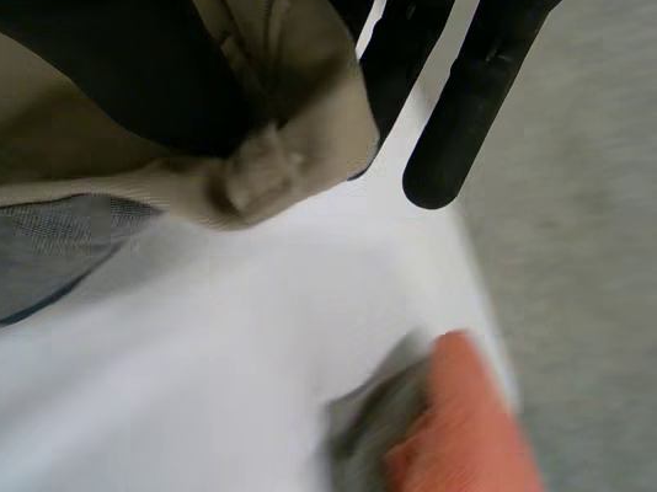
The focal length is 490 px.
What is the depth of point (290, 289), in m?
0.360
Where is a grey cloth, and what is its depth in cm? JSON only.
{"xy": [374, 417], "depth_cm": 35.1}
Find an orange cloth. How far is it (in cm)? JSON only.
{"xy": [469, 417], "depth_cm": 31.1}
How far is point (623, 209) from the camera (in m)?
0.549
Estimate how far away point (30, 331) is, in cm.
22.0
